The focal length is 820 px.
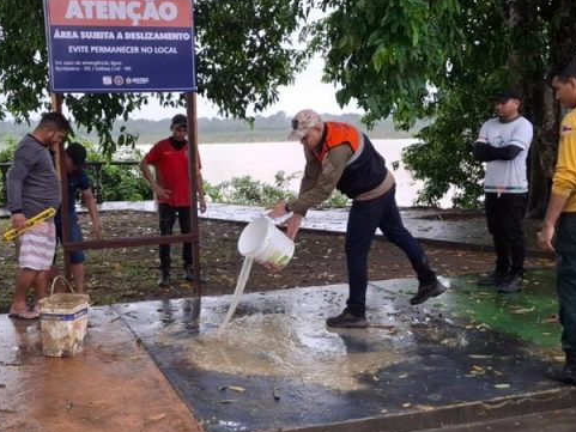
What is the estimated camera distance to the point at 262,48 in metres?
10.4

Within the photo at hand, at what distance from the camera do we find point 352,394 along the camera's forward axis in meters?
4.40

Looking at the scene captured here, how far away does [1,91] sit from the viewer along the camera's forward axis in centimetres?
934

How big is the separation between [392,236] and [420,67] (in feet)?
4.40

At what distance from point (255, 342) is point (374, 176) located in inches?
55.4

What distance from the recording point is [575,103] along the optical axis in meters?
4.55

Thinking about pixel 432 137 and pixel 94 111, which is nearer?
pixel 94 111

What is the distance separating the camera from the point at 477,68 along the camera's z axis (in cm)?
1051

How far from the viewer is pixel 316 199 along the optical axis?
5440 mm

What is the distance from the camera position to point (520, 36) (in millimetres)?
10416

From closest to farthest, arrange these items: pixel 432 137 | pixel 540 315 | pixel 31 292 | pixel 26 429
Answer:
1. pixel 26 429
2. pixel 540 315
3. pixel 31 292
4. pixel 432 137

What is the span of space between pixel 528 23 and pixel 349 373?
7.25 meters

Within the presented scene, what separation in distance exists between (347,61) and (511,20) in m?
4.88

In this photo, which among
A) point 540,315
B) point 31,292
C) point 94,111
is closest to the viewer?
point 540,315

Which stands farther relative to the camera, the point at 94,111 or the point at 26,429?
the point at 94,111

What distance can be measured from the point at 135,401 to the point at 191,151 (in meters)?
3.01

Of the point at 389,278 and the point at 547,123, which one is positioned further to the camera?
the point at 547,123

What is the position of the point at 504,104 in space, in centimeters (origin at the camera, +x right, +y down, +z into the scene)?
(171, -88, 663)

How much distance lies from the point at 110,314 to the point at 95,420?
2.23m

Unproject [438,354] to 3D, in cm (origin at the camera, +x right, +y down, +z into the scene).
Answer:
(93, 86, 513)

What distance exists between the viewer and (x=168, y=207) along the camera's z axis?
305 inches

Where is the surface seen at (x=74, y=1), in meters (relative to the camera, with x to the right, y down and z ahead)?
(-1.59, -1.60, 6.06)

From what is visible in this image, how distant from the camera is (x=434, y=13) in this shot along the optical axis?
6.70 metres
